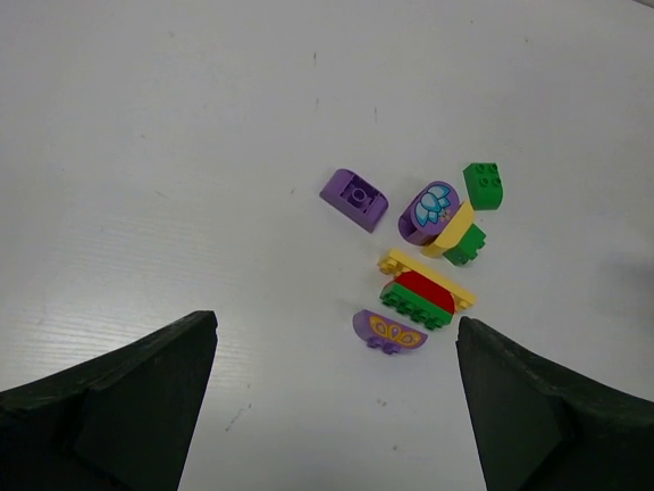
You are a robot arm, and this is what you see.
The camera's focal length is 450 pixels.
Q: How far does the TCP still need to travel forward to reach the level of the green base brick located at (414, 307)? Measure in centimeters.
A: 15.1 centimeters
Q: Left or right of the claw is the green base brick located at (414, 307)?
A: Right
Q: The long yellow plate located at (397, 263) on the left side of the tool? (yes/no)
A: No
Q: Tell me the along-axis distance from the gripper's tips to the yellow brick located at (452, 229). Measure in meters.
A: 0.226 meters
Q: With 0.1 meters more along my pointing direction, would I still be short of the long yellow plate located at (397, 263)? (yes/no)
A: Yes
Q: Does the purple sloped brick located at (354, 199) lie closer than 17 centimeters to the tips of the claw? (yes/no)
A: No
